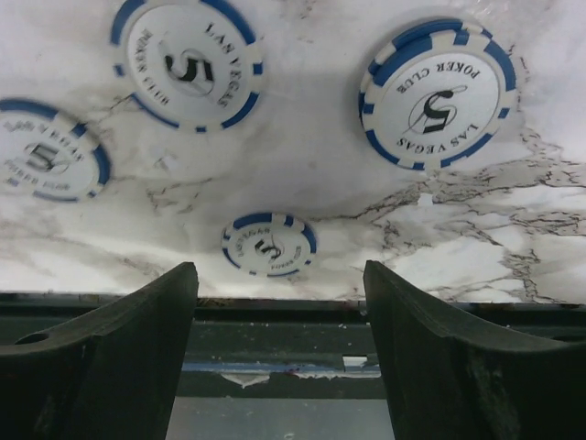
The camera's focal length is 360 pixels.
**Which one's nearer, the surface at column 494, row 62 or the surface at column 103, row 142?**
Pretty sure it's the surface at column 494, row 62.

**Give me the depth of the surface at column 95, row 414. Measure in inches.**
2.9 in from the camera.

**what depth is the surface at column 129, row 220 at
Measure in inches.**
Somewhere near 5.7 in.

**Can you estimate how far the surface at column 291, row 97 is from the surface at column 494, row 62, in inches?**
About 2.1 in apart.

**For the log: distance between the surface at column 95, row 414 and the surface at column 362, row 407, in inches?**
My estimate is 11.3 in.

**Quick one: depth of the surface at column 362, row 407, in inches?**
Somewhere near 12.3 in.

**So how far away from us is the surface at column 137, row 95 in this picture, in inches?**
The depth is 4.1 in.

